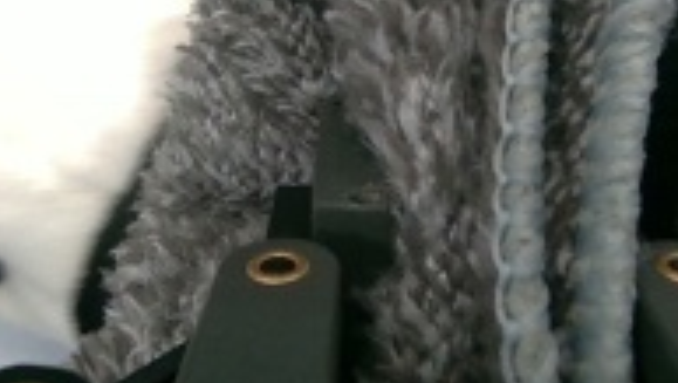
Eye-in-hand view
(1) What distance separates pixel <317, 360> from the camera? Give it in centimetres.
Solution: 6.3
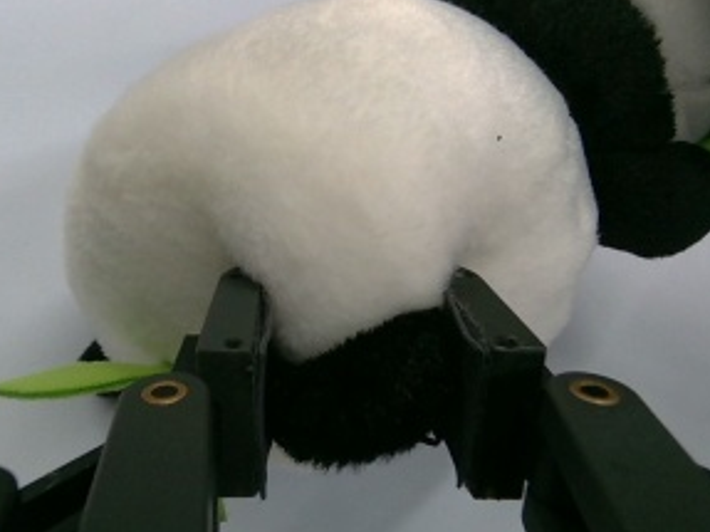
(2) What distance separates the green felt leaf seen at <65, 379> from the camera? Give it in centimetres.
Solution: 12.0
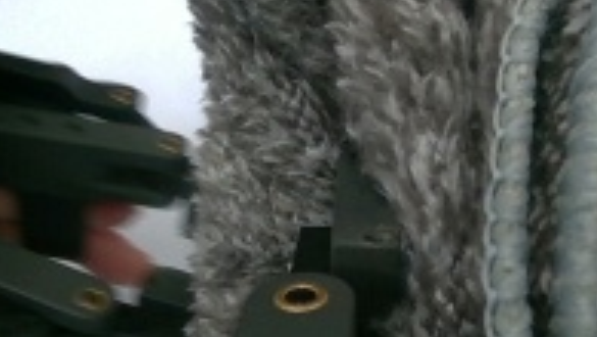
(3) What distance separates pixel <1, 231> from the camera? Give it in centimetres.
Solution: 18.1
